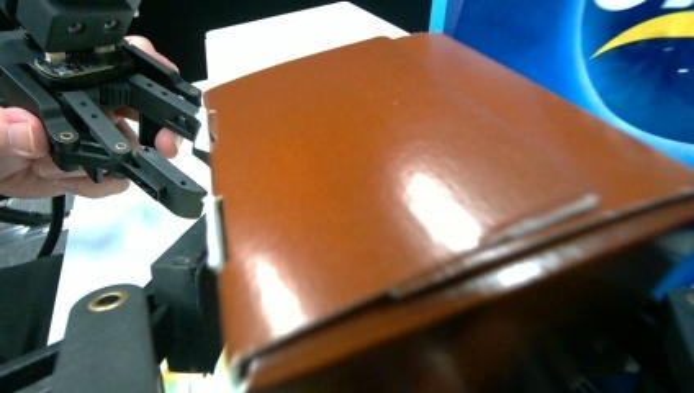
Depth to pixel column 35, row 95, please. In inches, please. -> 6.4 in.
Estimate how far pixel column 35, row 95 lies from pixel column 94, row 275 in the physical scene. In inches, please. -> 6.4 in.
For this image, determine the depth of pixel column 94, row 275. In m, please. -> 0.274 m.
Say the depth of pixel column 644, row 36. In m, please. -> 0.073 m.
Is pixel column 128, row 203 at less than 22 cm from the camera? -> No.
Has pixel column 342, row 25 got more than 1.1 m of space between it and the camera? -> No.
